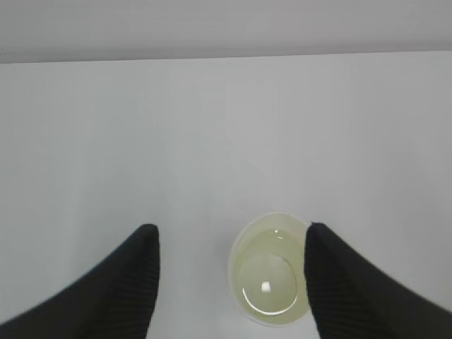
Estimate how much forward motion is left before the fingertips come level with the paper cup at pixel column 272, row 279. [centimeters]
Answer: 15
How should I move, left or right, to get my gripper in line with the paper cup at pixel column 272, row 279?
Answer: right
